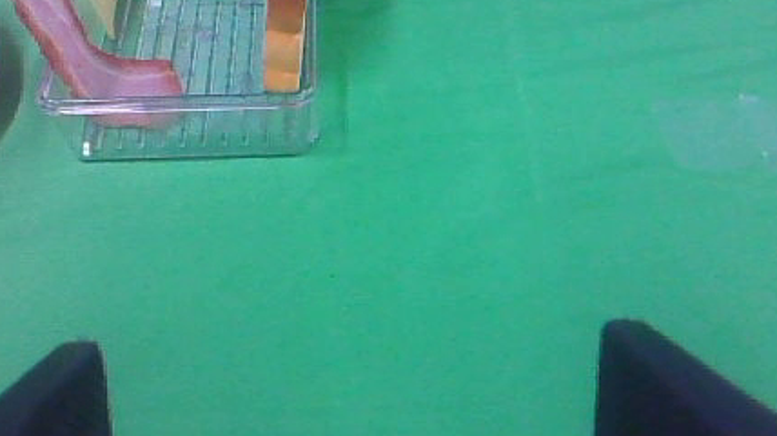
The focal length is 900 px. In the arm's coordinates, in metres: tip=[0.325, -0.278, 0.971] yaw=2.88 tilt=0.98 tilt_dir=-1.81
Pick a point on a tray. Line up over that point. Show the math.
Tray: pixel (195, 128)
Going straight down, the gripper lands: below the picture
Error right in the picture ≈ -0.071 m
Error up in the picture ≈ 0.233 m
Picture right, in the arm's axes = (cos(yaw), sin(yaw)) = (cos(2.88), sin(2.88)) = (-0.966, 0.259)
Picture up, in the arm's axes = (-sin(yaw), cos(yaw)) = (-0.259, -0.966)
Move = error right × picture right + error up × picture up = -0.071 × (-0.966, 0.259) + 0.233 × (-0.259, -0.966) = (0.008, -0.243) m
New position = tip + move = (0.325, -0.278) + (0.008, -0.243) = (0.333, -0.521) m
Distance to move = √(0.008² + (-0.243)²) = 0.243 m
Lined up before the move (within 0.02 m)? 0.243 ≥ 0.02, so no
